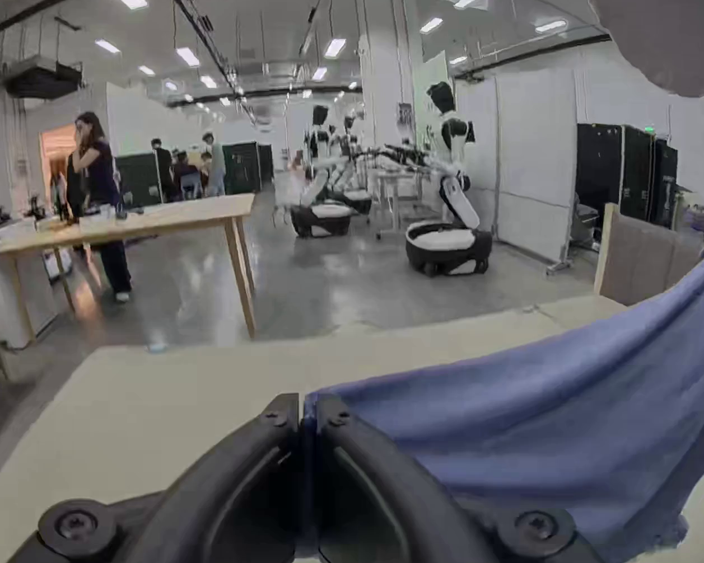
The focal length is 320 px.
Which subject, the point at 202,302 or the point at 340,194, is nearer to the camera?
the point at 202,302

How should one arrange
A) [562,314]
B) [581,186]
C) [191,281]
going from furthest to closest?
[581,186] > [191,281] > [562,314]

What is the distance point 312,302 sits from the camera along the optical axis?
2.229 metres

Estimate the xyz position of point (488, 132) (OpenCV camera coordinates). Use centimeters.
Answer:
(154.8, -158.5, 307.7)

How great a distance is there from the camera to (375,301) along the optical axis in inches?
87.03

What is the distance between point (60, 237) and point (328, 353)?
163.4cm

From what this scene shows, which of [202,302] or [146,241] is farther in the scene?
[146,241]

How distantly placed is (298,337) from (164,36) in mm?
8065

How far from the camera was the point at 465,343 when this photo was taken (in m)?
0.938

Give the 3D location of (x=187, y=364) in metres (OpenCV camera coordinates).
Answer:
(-0.469, 0.252, 0.824)

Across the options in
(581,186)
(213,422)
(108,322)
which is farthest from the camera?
(581,186)

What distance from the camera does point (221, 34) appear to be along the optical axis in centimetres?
616.6

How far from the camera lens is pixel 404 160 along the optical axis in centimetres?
251.0

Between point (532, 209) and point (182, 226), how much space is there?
294.8 cm

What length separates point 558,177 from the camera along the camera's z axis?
2.352 metres

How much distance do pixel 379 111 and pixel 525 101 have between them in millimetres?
3240

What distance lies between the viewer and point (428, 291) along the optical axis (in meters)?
2.322

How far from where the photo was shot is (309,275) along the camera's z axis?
268.3cm

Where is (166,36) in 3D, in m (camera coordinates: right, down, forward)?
(-4.219, -5.855, 5.120)

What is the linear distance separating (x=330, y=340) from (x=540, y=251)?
263.3 cm

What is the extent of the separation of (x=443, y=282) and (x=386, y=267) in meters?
0.551

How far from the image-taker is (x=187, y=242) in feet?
12.556
